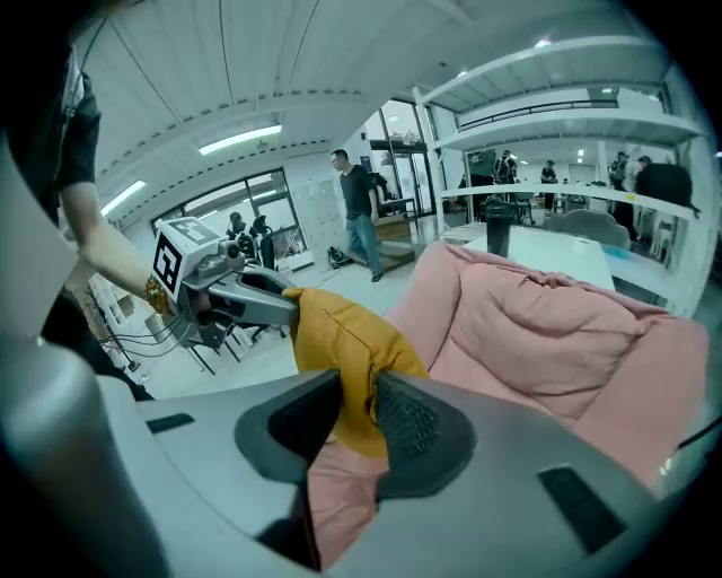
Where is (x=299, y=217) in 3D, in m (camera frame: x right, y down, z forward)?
(-1.339, -1.599, 3.656)

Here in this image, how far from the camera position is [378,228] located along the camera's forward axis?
11.954 feet

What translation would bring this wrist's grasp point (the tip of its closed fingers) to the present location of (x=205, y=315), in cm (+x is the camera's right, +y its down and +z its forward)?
(-18.4, -1.7, 6.5)

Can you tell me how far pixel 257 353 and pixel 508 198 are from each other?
467.8cm

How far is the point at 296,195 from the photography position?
3.472 m

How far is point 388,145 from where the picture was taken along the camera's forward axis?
4569 mm

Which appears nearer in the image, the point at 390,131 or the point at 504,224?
the point at 504,224

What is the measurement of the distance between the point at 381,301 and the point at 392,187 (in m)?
4.726

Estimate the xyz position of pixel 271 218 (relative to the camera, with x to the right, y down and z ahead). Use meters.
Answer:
(-2.268, -1.797, 4.033)

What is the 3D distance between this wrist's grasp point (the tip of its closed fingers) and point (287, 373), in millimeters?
1487

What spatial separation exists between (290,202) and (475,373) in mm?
4941

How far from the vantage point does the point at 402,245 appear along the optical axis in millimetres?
3281

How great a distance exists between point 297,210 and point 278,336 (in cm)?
302.0

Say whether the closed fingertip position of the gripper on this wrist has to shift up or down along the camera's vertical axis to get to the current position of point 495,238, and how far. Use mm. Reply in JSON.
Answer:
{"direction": "up", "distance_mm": 203}

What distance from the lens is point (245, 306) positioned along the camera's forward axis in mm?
167

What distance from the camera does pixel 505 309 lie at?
27.1 centimetres

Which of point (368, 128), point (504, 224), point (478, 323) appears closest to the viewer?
point (478, 323)

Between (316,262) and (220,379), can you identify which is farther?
(316,262)

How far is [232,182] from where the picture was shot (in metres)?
3.341

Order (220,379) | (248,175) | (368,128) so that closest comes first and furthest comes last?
(220,379), (248,175), (368,128)

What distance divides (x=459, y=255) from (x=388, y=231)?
3469 millimetres

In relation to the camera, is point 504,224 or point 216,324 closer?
point 216,324

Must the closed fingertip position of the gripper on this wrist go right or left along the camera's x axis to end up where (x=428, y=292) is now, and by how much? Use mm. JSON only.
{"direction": "right", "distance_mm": 187}

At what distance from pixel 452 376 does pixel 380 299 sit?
1.673 m

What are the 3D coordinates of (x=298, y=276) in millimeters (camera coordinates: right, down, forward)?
(-1371, -254, 3814)

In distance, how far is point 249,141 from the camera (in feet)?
7.971

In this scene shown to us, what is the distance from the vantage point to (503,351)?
10.51 inches
